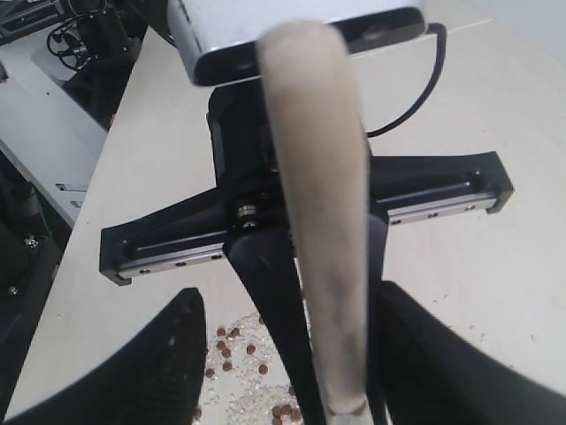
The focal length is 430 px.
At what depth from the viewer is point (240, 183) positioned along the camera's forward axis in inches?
5.59

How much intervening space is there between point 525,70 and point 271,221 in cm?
61.1

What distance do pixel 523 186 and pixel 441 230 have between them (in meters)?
0.102

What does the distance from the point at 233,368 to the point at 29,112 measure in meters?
1.121

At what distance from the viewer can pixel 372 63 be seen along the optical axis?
2.388 ft

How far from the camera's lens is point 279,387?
357 mm

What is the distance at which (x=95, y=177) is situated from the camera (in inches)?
26.43

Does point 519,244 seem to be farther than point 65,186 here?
No

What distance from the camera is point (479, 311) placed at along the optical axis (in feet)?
1.196

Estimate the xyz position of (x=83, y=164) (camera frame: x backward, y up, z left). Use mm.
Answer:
(-1360, 94, 614)

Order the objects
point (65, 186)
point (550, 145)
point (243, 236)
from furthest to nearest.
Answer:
point (65, 186) > point (550, 145) > point (243, 236)

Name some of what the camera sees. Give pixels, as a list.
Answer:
- handle (318, 203)

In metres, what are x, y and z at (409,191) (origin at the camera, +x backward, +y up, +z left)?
(-0.143, 0.001, -0.042)

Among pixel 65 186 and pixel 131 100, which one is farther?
pixel 65 186

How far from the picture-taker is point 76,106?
127.5 centimetres

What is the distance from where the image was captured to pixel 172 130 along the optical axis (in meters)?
0.726

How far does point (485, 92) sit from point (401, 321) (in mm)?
580

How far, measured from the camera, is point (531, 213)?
1.400 feet
